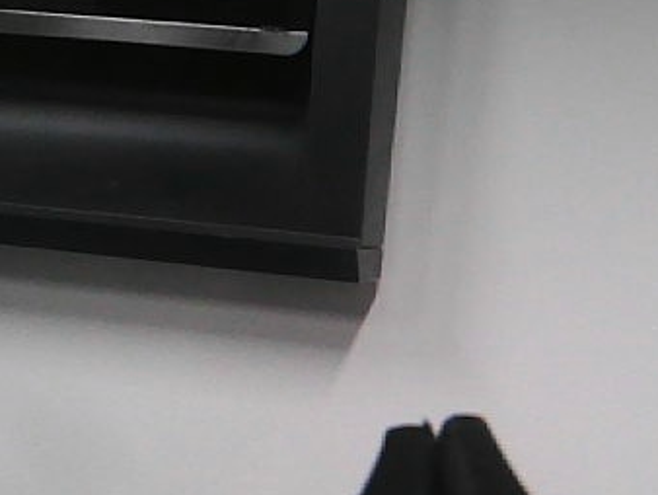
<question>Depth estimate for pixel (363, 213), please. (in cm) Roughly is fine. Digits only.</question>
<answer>52</answer>
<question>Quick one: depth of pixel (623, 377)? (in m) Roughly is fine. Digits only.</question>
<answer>0.56</answer>
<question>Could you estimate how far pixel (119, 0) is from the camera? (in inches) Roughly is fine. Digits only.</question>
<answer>23</answer>
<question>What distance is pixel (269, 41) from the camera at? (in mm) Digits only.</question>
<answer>530</answer>
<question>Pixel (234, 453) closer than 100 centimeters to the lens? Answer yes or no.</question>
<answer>Yes.</answer>
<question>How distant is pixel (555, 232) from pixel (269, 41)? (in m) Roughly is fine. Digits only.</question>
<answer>0.20</answer>
